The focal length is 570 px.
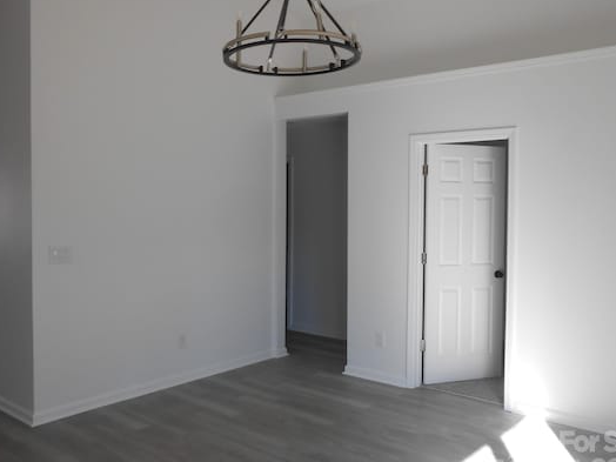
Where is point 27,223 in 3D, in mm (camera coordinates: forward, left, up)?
(4000, 1974, 50)

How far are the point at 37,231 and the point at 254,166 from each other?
2.14 meters

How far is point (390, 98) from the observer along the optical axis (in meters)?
4.84

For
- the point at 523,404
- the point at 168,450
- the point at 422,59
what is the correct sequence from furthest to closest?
the point at 422,59 → the point at 523,404 → the point at 168,450

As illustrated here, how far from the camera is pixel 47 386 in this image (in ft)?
13.4

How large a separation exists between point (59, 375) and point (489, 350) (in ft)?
11.5

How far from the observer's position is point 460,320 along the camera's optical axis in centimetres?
491

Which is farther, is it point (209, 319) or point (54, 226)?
point (209, 319)

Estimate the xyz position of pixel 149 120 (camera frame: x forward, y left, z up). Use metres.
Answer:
(4.61, 1.29, 0.90)

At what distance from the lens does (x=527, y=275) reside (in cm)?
418

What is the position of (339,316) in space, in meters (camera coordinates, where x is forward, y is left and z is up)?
(6.63, -0.36, -0.99)

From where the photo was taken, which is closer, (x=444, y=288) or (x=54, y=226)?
(x=54, y=226)

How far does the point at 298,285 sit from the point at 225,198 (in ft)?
6.96

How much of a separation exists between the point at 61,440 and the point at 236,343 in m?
1.93

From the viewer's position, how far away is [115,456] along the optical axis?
11.5 feet

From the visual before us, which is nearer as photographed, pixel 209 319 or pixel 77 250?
pixel 77 250

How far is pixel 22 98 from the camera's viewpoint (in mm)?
4009

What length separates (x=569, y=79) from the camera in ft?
12.9

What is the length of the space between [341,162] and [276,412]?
312 centimetres

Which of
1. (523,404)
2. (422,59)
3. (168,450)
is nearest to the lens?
(168,450)

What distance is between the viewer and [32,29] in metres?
3.92

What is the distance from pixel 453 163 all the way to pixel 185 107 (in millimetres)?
2336

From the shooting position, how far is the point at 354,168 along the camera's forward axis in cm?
513
